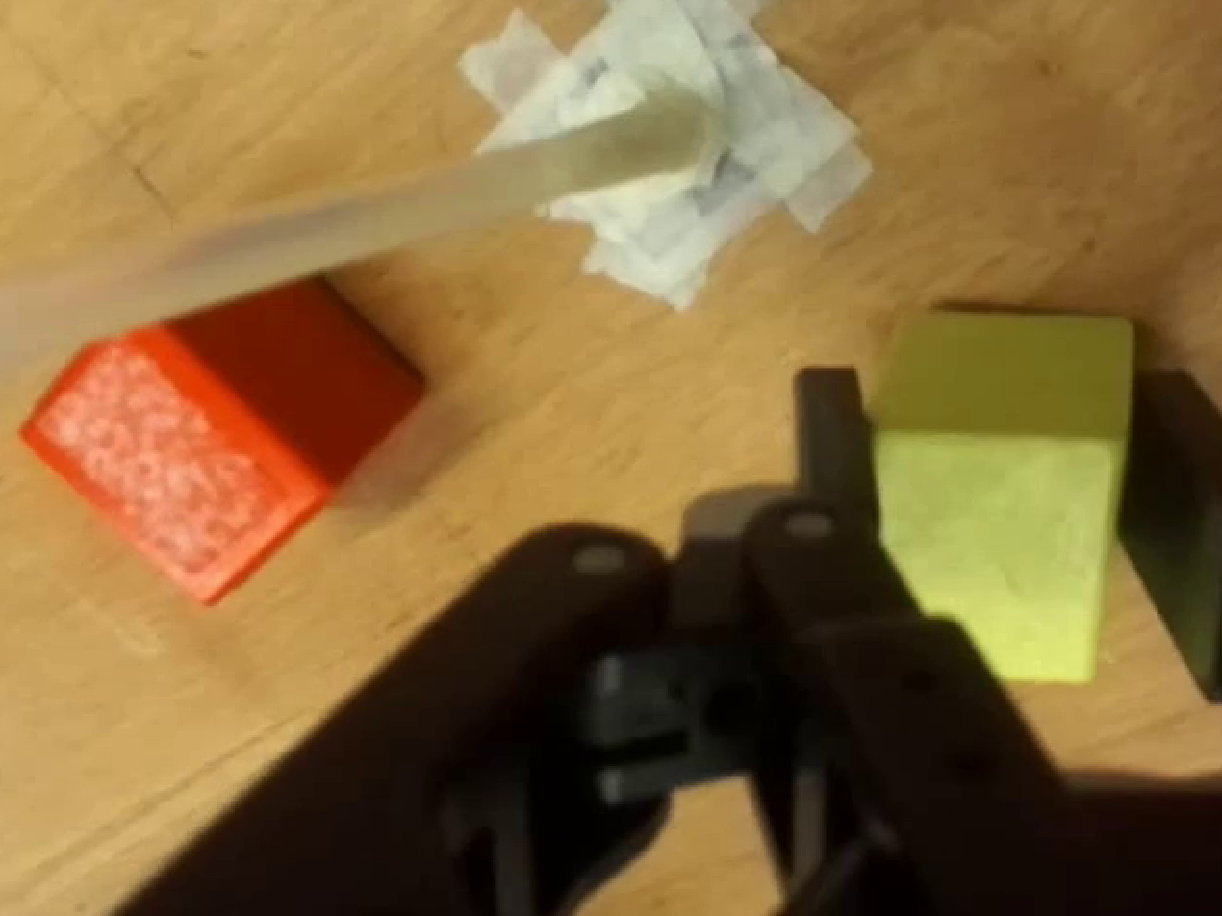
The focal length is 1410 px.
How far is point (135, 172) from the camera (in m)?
0.209
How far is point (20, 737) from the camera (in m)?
0.280
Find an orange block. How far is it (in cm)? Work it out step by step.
Position in the image: (210, 418)
Endpoints: (111, 521), (332, 293)
Apparent size = √((332 − 111)² + (521 − 293)²) = 318 px
Real size ≈ 4.4 cm
Depth = focal length × real size / apparent size = 1410 × 4.4 / 318 = 19.5 cm
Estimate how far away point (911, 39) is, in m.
0.166
